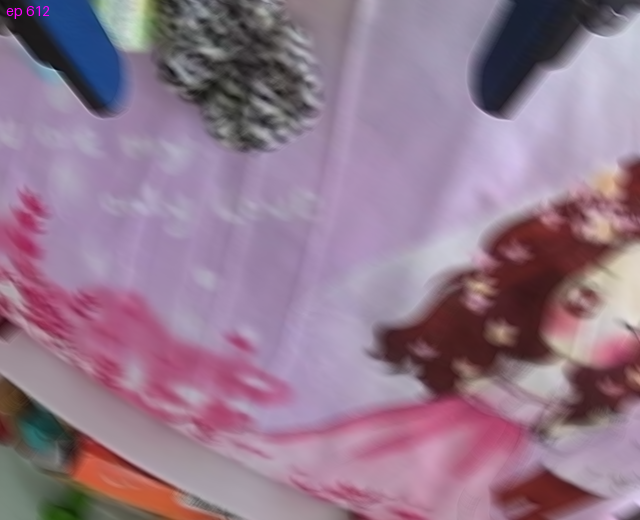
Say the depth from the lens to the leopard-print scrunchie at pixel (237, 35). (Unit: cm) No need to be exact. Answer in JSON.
{"estimate_cm": 14}
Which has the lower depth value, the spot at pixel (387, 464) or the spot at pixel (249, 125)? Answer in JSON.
{"estimate": "spot at pixel (249, 125)"}
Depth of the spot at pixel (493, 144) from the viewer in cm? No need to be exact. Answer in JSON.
{"estimate_cm": 16}
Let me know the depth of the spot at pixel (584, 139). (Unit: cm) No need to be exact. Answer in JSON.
{"estimate_cm": 15}
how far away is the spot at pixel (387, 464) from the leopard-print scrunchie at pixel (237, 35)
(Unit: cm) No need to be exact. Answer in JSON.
{"estimate_cm": 30}
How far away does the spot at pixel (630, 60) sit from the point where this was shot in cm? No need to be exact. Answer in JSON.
{"estimate_cm": 13}
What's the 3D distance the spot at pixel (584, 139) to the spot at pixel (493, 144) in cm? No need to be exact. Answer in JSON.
{"estimate_cm": 4}
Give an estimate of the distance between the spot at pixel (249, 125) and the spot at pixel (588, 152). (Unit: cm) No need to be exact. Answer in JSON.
{"estimate_cm": 14}
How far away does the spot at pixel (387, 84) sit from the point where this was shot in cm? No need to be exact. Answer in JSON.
{"estimate_cm": 16}
